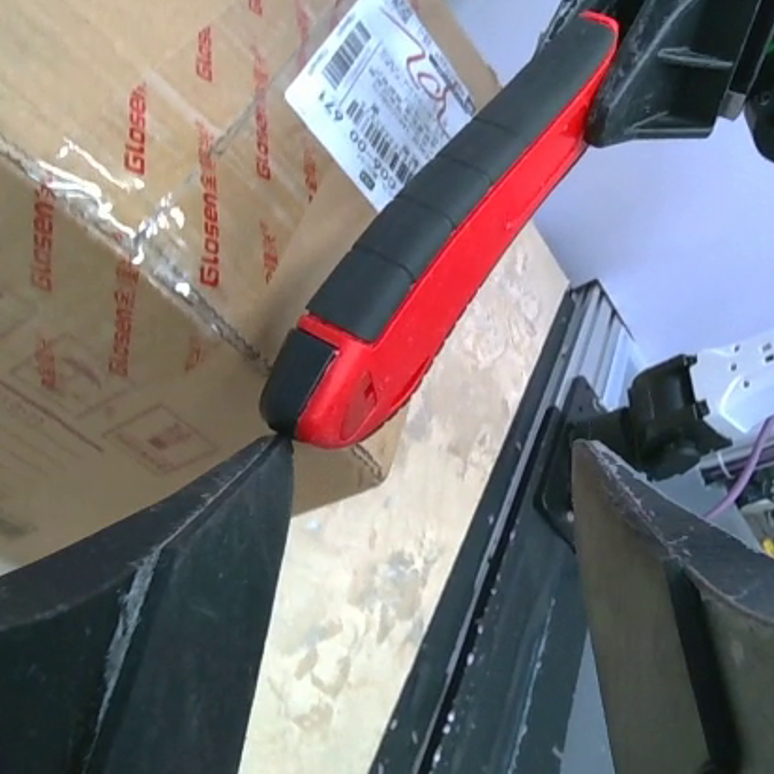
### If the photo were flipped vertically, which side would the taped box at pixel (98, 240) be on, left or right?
left

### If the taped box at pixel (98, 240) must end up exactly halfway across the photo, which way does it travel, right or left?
right

